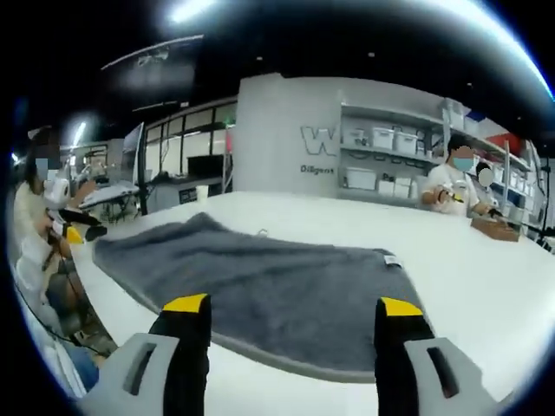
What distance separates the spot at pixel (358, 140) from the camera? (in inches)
89
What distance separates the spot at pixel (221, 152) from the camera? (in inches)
145
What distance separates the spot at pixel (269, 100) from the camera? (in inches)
110
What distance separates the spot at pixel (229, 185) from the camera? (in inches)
131
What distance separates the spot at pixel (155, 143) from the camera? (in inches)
170
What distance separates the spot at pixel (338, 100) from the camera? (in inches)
98
